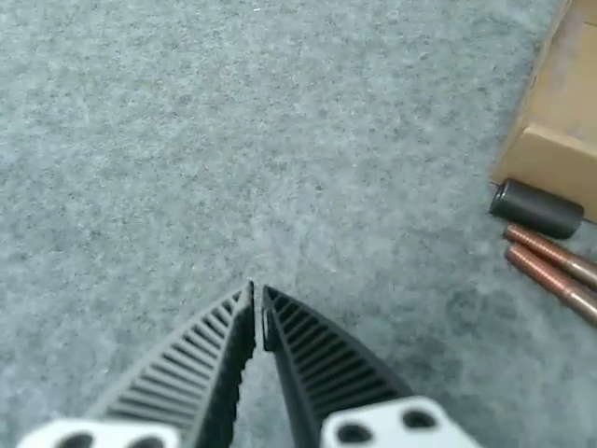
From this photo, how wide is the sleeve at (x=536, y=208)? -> 1.7 centimetres
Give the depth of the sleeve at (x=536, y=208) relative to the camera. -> 18.3 centimetres
